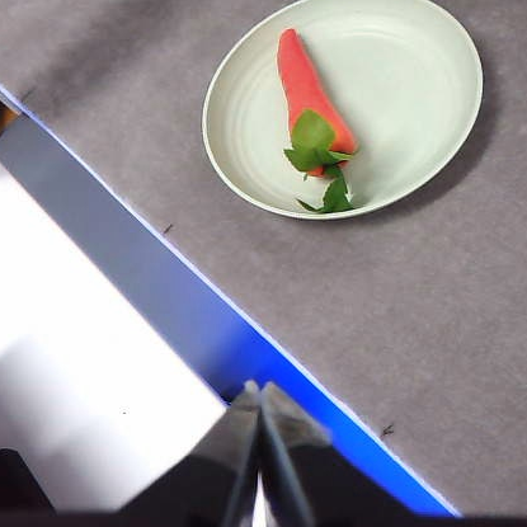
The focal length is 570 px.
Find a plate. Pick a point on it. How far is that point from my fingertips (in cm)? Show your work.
Where the fingertips would meet: pixel (261, 401), depth ≈ 13.4 cm
Plate: pixel (396, 61), depth ≈ 43.3 cm
Forward = object depth − fingertip depth = 43.3 − 13.4 = 29.9 cm
Right of the fingertips ≈ 10.2 cm
Down from the fingertips ≈ -19.9 cm
Distance = √(forward² + right² + down²) = √(29.9² + 10.2² + (-19.9)²) = 37.3 cm
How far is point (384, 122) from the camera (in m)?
0.418
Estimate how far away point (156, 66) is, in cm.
50.3
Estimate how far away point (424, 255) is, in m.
0.375
